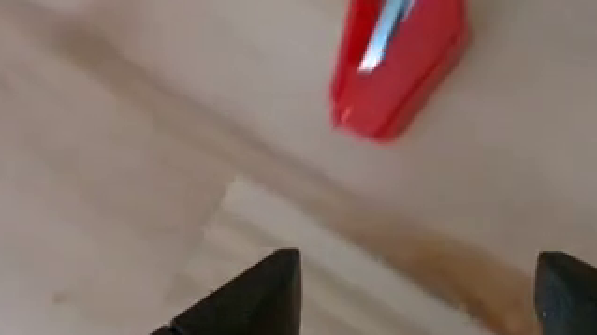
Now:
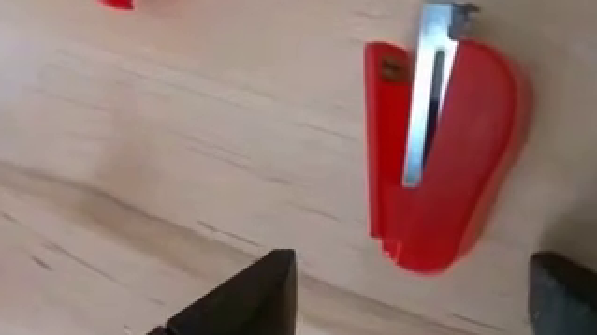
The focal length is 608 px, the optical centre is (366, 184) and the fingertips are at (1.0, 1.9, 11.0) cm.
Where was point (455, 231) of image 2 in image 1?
[390, 112]
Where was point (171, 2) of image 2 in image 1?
out of view
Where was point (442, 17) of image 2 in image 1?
out of view
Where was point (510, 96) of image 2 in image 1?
[458, 20]
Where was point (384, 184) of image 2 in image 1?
[348, 64]
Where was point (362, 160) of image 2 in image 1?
[335, 39]
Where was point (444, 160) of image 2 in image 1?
[396, 57]
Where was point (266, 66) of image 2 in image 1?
out of view
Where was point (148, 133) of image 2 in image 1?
out of view
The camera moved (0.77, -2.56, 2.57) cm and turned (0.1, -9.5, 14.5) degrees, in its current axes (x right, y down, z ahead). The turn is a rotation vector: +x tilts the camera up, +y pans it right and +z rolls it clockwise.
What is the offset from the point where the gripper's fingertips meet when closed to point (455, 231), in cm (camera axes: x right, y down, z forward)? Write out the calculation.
Same point in image 1: (390, 112)
Lens distortion: small
With the camera's turn undone = (390, 112) rotated by (-0.1, 9.5, -14.5) degrees = (472, 95)
Disparity in y = 95 - 231 = -136 px
Pixels from centre = 95 - 184 = -89 px
Depth = (focal length * move down - pixels from centre * move ahead) / disparity = (608 * (-2.56) - (-89) * 2.57) / (-136) = (-1556.48 - (-228.73)) / (-136) = -1327.75 / (-136) = 9.8 cm
Right of the camera = (x - centre x) * depth / focal length = (455 - 366) * 9.8 / 608 = 1.4 cm
Down from the camera = (y - centre y) * depth / focal length = (231 - 184) * 9.8 / 608 = 0.8 cm
From the fingertips = (right, down, depth) - fingertips = (1.4, 0.8, 9.8) - (1.0, 1.9, 11.0) = (0.4, -1.1, -1.2) cm
If I closed now, would that point be between the fingertips? maybe
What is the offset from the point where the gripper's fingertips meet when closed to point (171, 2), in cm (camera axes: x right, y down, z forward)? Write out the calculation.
Same point in image 1: out of view, so can't triangulate
Depth by eye ~ 12.7 cm
Right of the camera = (x - centre x) * depth / focal length = (171 - 366) * 12.7 / 608 = -4.1 cm
Down from the camera = (y - centre y) * depth / focal length = (2 - 184) * 12.7 / 608 = -3.8 cm
From the fingertips = (right, down, depth) - fingertips = (-4.1, -3.8, 12.7) - (1.0, 1.9, 11.0) = (-5.1, -5.7, 1.7) cm
If I closed now, would that point be between the fingertips? no
